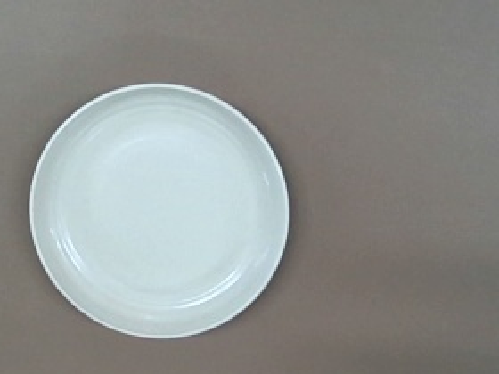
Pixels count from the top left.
Query: Let's figure out how wide the beige plate @ (159,211) is. Use millimetres. Answer in a sentence.
Result: Side to side, the width of the beige plate @ (159,211) is about 199 mm.
Query: Please report the distance between the lens and the beige plate @ (159,211). Use millimetres. Answer in a sentence.
Result: In camera coordinates, the beige plate @ (159,211) has a depth of 549 mm.
